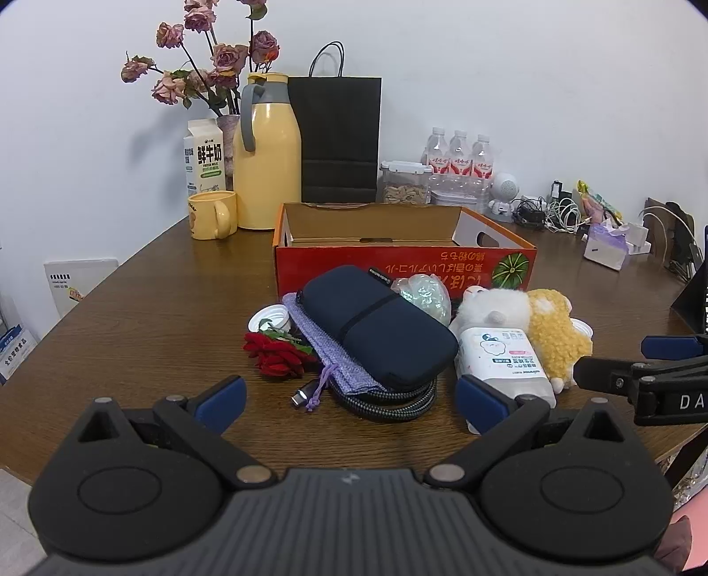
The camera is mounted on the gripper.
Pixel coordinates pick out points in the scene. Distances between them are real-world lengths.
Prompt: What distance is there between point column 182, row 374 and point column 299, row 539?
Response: It's about 257 mm.

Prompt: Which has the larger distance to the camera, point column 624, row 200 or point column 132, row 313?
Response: Farther: point column 624, row 200

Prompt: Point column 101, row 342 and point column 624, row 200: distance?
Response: My estimate is 1428 mm.

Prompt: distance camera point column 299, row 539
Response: Somewhere near 42 mm.

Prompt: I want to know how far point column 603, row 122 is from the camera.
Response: Point column 603, row 122 sits about 727 mm away.

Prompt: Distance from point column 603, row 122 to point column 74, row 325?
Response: Best guess: 1378 mm.

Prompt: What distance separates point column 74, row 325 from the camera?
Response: Roughly 301 mm from the viewpoint.

